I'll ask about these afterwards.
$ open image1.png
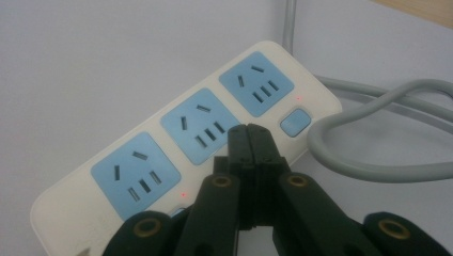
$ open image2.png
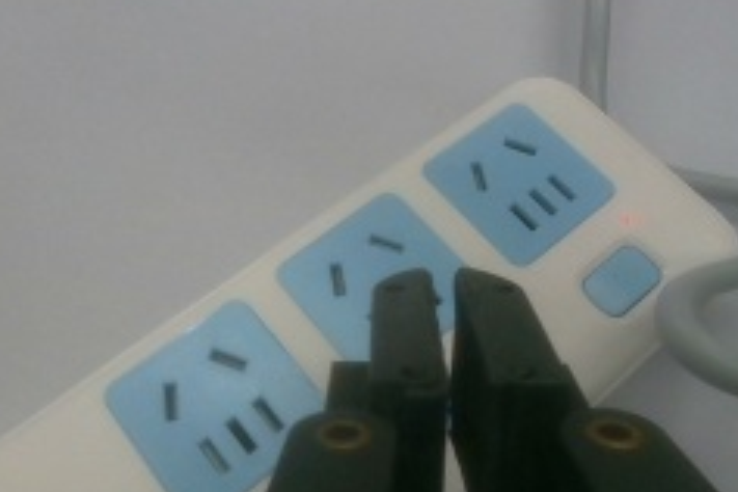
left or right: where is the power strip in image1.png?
Left
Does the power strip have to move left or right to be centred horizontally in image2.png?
Left
